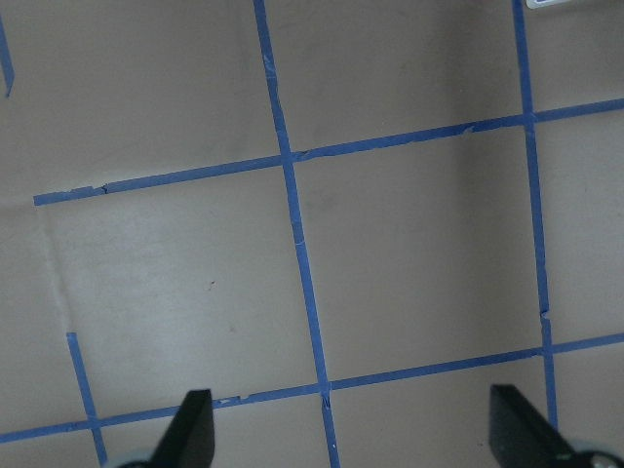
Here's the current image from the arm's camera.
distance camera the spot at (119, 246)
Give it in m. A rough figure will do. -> Approximately 0.45 metres
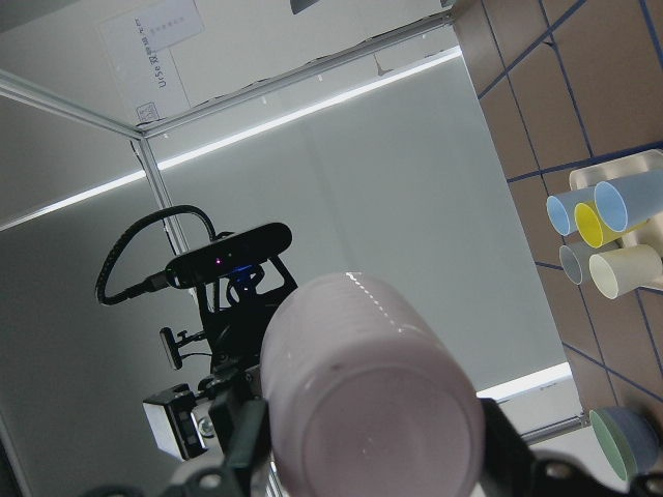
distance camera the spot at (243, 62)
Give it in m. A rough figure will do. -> Approximately 2.41 metres
